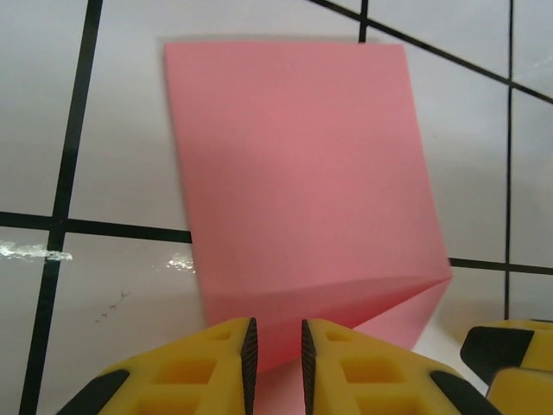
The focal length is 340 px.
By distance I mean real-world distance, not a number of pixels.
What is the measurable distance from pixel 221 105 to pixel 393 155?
77 mm

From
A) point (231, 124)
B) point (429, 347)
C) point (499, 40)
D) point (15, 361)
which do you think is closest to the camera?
point (15, 361)

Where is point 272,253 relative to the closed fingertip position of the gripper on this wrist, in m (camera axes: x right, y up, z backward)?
(-0.002, 0.018, -0.029)

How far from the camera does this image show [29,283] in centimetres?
9.3

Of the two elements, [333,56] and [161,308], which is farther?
[333,56]

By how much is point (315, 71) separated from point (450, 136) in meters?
0.077

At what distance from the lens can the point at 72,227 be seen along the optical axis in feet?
0.322

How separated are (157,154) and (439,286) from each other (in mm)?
132

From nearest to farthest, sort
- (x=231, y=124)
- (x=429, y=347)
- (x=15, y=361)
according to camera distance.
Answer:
1. (x=15, y=361)
2. (x=231, y=124)
3. (x=429, y=347)

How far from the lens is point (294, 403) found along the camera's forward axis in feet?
0.401

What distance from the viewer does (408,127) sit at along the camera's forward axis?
0.153 meters

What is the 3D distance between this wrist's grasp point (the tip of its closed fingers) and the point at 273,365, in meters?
0.034

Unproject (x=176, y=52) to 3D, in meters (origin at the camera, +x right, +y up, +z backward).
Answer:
(-0.033, 0.052, -0.113)

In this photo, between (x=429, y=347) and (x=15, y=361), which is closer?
(x=15, y=361)

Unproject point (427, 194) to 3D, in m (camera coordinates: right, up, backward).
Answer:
(0.069, 0.007, -0.155)

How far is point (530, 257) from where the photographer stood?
0.183 m

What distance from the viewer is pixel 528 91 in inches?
7.57

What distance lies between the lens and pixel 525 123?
189 mm

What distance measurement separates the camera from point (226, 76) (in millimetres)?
120

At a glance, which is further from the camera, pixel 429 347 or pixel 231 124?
pixel 429 347

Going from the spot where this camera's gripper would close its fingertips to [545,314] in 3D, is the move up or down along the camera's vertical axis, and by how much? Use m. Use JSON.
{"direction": "down", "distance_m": 0.023}

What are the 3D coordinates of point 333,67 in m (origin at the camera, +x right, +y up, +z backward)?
(0.024, 0.058, -0.139)

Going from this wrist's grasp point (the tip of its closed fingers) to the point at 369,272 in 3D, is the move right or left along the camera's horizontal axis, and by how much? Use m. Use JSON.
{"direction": "right", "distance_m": 0.037}

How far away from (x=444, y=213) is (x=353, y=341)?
0.352 ft

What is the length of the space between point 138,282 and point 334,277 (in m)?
0.071

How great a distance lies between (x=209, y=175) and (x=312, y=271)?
5.2cm

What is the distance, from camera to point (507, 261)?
0.175 m
